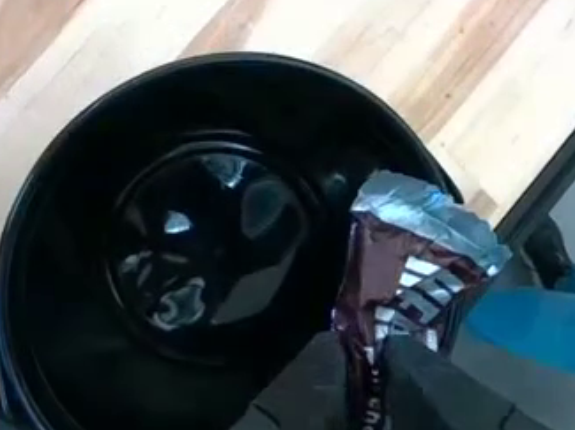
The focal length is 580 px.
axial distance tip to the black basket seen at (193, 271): 0.145 m
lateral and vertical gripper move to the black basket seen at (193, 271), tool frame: 0.065 m left / 0.039 m down
